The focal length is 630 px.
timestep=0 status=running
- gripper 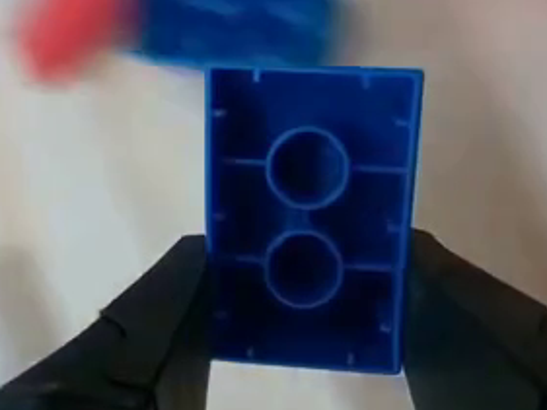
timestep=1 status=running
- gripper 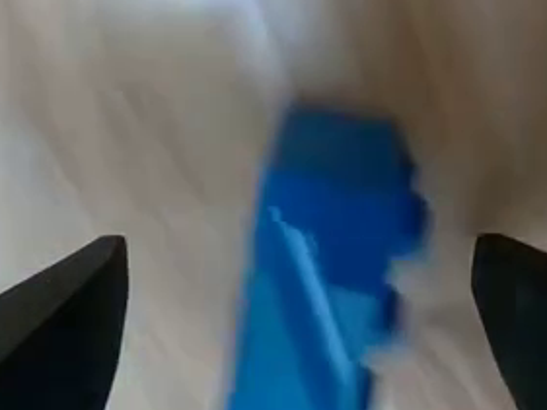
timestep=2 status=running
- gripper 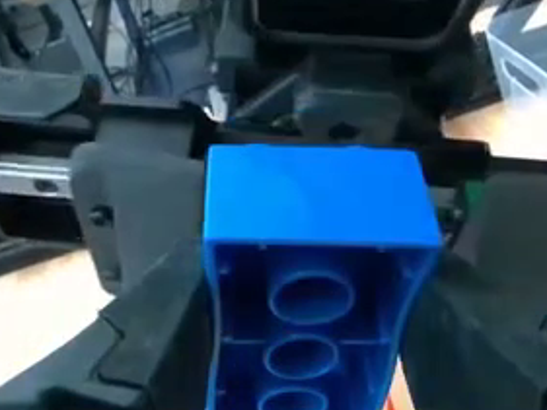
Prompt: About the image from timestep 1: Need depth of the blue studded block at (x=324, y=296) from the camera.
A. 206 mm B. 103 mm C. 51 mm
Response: B. 103 mm

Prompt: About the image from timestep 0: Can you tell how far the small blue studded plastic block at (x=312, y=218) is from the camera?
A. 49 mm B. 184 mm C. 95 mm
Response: C. 95 mm

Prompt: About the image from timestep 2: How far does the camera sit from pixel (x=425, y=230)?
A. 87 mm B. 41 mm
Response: A. 87 mm

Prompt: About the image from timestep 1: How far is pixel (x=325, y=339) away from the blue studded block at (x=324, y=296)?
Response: 8 mm.

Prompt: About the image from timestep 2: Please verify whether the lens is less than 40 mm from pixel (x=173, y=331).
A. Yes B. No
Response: B. No

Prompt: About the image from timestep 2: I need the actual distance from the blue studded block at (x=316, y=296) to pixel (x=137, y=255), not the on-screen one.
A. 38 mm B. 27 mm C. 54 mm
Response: C. 54 mm

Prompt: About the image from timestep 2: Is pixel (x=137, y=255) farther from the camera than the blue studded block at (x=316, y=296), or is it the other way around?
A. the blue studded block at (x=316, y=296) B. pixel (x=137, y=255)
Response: B. pixel (x=137, y=255)

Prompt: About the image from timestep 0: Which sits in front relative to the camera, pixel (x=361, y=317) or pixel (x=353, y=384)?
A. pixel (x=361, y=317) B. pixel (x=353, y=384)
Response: A. pixel (x=361, y=317)

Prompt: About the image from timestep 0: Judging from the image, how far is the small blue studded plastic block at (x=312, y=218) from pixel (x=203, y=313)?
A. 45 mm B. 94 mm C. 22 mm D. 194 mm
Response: C. 22 mm

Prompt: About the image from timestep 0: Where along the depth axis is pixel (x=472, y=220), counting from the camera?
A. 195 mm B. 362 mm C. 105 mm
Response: A. 195 mm

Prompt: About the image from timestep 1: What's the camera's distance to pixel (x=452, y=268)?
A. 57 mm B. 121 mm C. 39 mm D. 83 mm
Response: B. 121 mm

